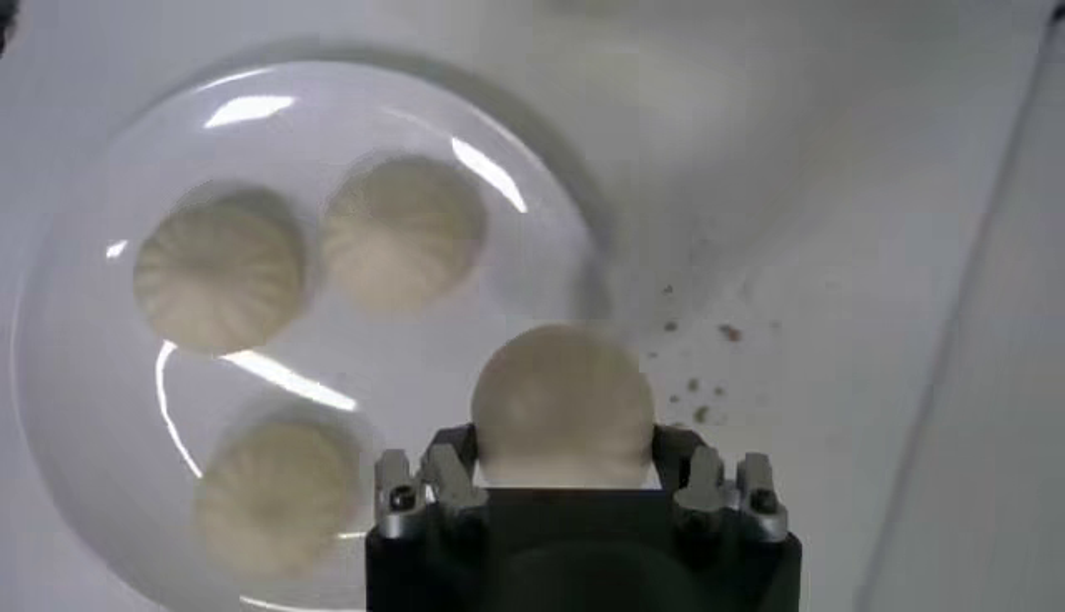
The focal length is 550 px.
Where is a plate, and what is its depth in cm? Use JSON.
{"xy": [130, 404], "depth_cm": 32.7}
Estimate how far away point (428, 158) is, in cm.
33.2
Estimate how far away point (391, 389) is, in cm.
35.1
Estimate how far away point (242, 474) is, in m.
0.323
